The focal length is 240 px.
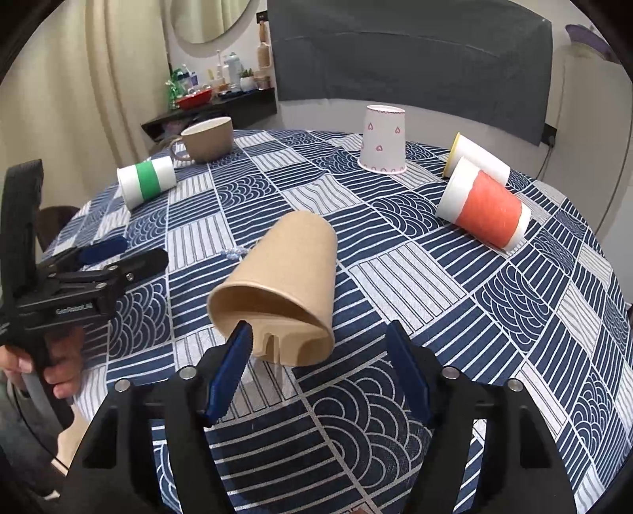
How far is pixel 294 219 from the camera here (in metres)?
0.160

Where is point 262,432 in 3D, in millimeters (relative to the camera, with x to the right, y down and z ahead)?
(-30, 97, 113)

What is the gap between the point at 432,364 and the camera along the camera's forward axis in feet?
0.259

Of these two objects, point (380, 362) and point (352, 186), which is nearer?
point (380, 362)

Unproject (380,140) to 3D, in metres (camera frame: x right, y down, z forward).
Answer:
(0.087, -0.165, 0.288)

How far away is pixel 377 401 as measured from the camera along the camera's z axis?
124mm

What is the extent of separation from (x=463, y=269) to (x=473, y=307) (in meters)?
0.040

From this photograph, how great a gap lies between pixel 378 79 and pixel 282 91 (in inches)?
17.09

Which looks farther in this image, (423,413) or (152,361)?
(152,361)

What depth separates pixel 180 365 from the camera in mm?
141

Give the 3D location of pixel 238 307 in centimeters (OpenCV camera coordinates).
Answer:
(-4.8, 2.7, 14.5)

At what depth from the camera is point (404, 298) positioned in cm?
17.4

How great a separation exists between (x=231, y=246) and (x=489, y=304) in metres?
0.239

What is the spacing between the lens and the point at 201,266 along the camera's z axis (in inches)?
8.24

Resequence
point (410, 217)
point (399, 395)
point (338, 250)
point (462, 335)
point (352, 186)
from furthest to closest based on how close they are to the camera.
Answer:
point (352, 186) > point (410, 217) > point (338, 250) > point (462, 335) > point (399, 395)

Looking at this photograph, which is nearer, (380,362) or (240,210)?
(380,362)

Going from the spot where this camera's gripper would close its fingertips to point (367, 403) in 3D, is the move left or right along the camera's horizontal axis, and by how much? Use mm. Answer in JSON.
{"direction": "right", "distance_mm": 29}

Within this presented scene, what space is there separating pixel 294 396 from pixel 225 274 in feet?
0.393

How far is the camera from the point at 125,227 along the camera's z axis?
0.900ft

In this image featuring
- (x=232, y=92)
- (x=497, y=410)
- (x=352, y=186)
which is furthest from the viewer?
(x=232, y=92)

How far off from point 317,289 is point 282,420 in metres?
0.080

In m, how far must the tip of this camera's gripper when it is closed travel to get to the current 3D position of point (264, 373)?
0.048

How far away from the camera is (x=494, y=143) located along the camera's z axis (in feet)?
2.238

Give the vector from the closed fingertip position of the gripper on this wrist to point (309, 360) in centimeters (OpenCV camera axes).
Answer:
(-0.4, 2.2, 0.9)

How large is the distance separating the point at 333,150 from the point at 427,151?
17.8 cm

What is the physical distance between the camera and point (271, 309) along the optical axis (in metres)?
0.155

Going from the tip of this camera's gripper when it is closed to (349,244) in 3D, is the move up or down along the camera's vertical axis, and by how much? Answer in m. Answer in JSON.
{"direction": "up", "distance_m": 0.054}
